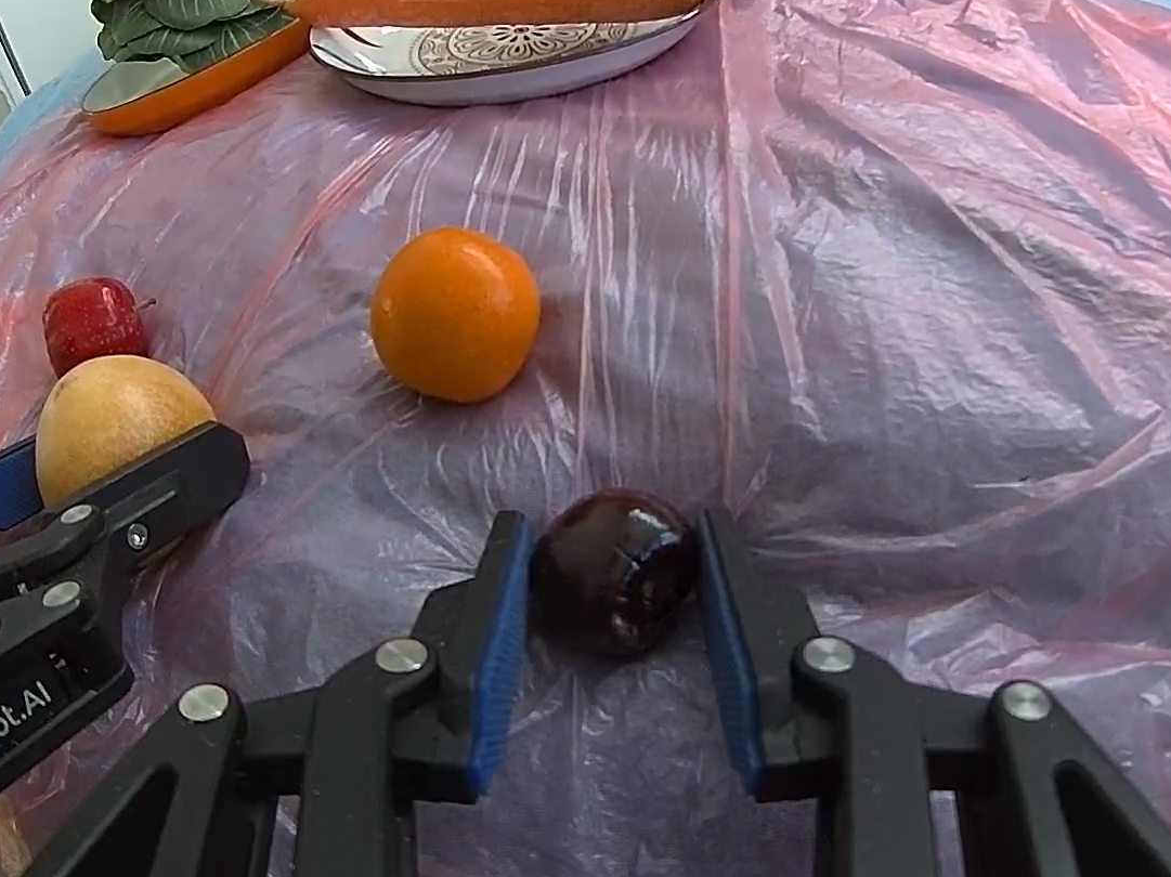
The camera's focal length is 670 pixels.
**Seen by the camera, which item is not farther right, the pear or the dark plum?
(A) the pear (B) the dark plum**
A

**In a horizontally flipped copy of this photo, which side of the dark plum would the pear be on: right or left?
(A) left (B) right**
B

